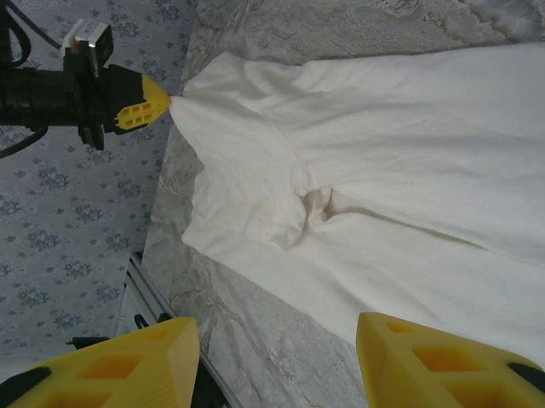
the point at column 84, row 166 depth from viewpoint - 602 mm
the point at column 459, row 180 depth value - 220 mm
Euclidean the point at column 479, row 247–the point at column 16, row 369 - 429 mm
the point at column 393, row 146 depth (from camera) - 259 mm
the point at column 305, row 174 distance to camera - 331 mm
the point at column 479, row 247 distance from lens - 207 mm
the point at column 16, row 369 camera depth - 330 mm
